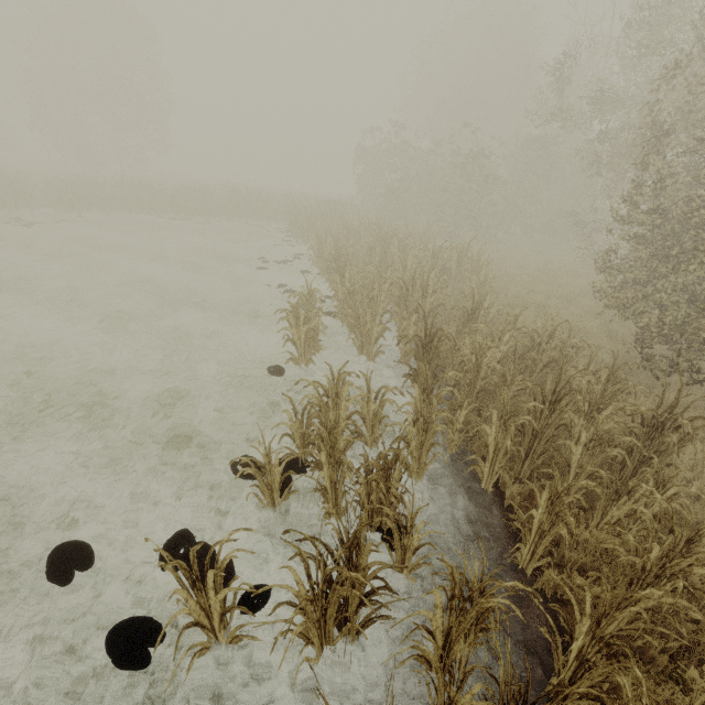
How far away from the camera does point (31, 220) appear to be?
18.3 m

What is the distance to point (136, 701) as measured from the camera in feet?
10.5

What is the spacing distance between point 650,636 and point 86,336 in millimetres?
11514

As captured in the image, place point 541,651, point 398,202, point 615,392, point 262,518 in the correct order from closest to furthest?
point 541,651
point 262,518
point 615,392
point 398,202

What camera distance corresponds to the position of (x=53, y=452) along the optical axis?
5.70 m

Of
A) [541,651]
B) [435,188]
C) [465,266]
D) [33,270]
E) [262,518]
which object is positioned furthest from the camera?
[435,188]

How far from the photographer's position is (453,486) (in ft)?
17.1

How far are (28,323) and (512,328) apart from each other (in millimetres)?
12124

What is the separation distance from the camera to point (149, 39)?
97.0 feet

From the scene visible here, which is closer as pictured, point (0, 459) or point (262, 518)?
point (262, 518)

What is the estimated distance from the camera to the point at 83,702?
319 cm

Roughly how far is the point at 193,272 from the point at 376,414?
1146cm

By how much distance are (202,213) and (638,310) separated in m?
23.5

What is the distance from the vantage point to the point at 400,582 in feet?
13.3

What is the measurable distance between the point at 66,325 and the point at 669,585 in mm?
12406

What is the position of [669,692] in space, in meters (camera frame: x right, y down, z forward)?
(2.81, 3.01, 3.12)

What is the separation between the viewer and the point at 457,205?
20016mm

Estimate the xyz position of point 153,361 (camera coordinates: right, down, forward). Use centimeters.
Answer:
(-465, 22, 824)

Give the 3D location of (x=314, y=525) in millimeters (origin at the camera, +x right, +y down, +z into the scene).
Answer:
(-505, 2305, 4684)

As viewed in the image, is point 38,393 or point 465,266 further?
point 465,266

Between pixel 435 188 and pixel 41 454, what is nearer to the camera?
pixel 41 454

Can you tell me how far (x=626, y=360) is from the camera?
8094mm
